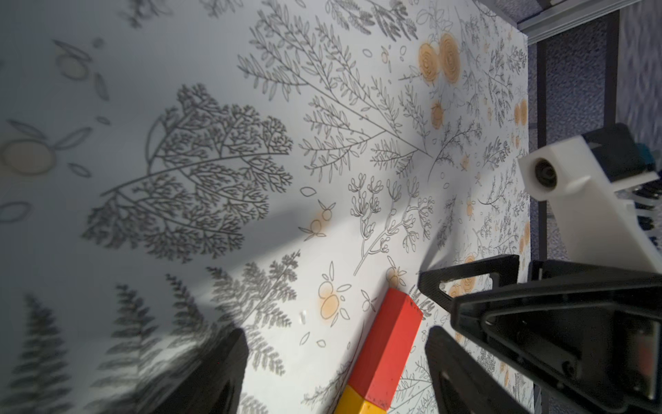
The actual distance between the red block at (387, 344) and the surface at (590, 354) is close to 9.3 centimetres.
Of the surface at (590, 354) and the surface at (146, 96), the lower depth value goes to the surface at (146, 96).
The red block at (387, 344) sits 14.1 centimetres from the camera.
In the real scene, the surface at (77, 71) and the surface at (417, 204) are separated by 18.5 centimetres, point to point.
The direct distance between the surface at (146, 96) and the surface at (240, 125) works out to 3.0 centimetres.
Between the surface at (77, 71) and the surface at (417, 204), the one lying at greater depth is the surface at (417, 204).
